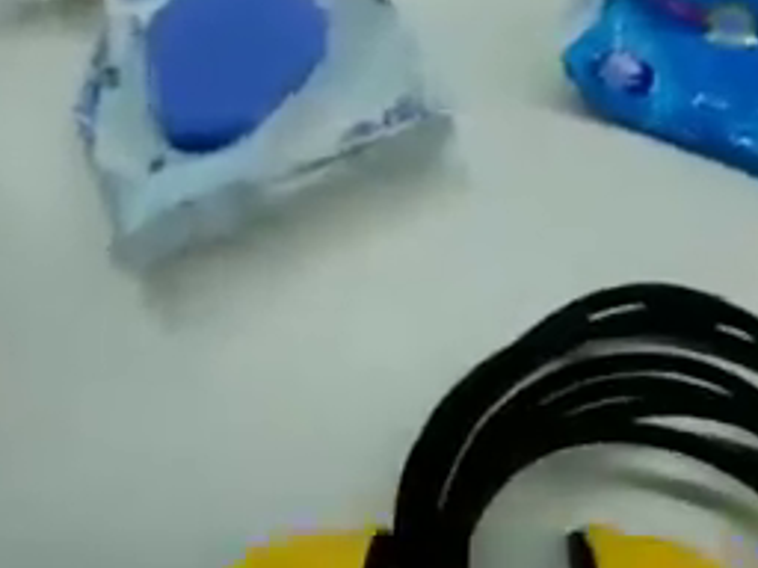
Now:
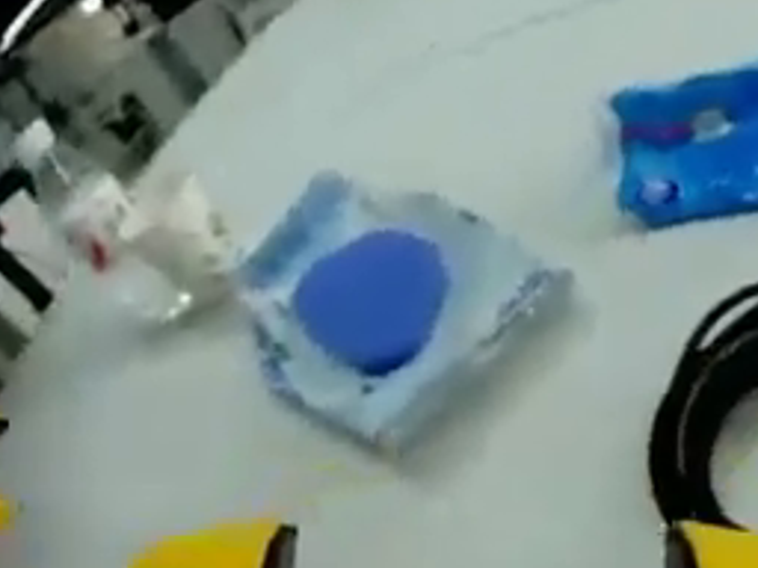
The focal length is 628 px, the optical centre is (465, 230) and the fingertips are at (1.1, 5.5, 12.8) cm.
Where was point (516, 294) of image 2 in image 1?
[377, 118]
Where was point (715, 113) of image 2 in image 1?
[743, 17]
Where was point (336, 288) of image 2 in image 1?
[200, 23]
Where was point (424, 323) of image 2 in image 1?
[264, 108]
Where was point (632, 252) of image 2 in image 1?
[549, 134]
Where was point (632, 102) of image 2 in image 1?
out of view
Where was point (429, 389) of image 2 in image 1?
[213, 198]
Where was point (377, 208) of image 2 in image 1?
out of view
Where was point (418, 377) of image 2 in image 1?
[213, 175]
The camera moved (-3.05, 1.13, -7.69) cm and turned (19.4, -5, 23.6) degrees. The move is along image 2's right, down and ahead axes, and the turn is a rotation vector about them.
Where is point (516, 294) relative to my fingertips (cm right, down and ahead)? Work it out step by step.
Same point in image 1: (377, 118)
Lens distortion: small
Without the rotation = (377, 118) rotated by (-19.4, 5, -23.6) degrees = (437, 360)
Shift in x = 437 - 516 = -79 px
Pixels from centre = 437 - 465 = -28 px
Depth = (focal length * move right - pixels from centre * move ahead) / shift = (628 * (-3.05) - (-28) * (-7.69)) / (-79) = (-1915.4 - 215.32) / (-79) = -2130.72 / (-79) = 27.0 cm
Right of the camera = (x - centre x) * depth / focal length = (516 - 465) * 27.0 / 628 = 2.2 cm
Down from the camera = (y - centre y) * depth / focal length = (294 - 230) * 27.0 / 628 = 2.8 cm
From the fingertips = (right, down, depth) - fingertips = (2.2, 2.8, 27.0) - (1.1, 5.5, 12.8) = (1.1, -2.7, 14.2) cm
Between the fingers? no
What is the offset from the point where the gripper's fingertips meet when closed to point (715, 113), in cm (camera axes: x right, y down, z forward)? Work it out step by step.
Same point in image 1: (743, 17)
Lens distortion: too large to triangulate
Depth by eye: about 27.4 cm
Right of the camera: about 11.7 cm
Down from the camera: about -5.5 cm
From the fingertips = (right, down, depth) - fingertips = (11.7, -5.5, 27.4) - (1.1, 5.5, 12.8) = (10.6, -11.0, 14.6) cm
Between the fingers? no
